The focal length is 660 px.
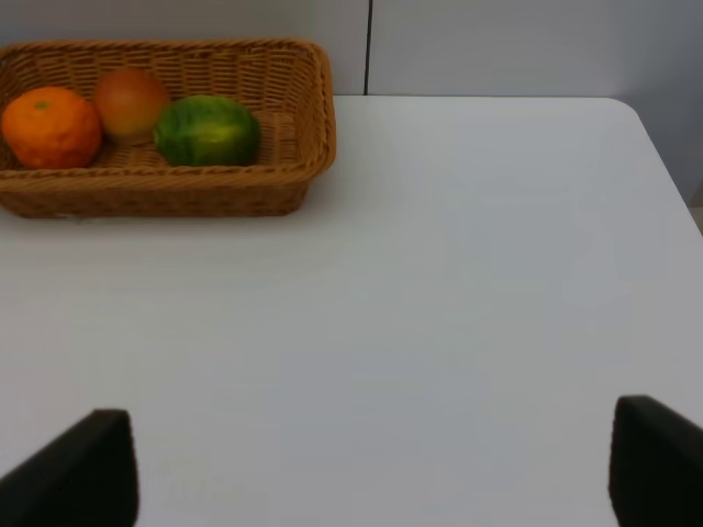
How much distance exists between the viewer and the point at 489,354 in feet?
1.493

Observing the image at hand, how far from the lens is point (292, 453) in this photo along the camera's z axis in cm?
40.0

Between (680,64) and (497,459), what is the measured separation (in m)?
0.475

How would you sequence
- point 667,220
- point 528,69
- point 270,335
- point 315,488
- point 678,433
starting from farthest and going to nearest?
point 528,69 > point 667,220 > point 270,335 > point 315,488 > point 678,433

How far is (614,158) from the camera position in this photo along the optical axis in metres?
0.616

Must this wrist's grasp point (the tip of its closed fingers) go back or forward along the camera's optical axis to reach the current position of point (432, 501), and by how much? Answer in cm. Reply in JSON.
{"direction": "forward", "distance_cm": 26.2}

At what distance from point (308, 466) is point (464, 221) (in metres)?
0.251

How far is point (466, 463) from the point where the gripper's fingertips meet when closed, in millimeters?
299

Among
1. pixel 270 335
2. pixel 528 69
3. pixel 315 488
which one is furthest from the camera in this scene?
pixel 528 69

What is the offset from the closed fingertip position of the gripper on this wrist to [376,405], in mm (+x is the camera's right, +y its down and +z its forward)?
(12, 57, 305)

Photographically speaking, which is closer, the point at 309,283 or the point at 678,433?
the point at 678,433

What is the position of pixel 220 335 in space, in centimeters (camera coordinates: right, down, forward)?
(-9.0, 4.7, 46.1)

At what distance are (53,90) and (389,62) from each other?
30.7cm

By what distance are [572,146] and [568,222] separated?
112 millimetres

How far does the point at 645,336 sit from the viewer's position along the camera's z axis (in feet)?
1.541

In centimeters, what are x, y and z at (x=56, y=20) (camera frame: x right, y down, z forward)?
(-27.0, -22.8, 61.5)

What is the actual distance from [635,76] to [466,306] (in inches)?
13.87

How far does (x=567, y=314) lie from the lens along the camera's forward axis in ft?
1.581

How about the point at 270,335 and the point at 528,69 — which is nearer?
the point at 270,335

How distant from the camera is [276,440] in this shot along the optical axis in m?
0.406

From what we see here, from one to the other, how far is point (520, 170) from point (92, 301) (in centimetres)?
37.6

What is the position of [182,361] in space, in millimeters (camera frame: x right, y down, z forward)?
(-112, 62, 444)

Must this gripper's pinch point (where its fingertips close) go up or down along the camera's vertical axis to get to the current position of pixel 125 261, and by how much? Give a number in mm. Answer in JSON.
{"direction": "up", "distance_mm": 36}

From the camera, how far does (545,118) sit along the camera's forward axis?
65.9 centimetres

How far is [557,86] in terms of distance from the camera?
0.678 m

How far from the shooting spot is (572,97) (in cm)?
68.7
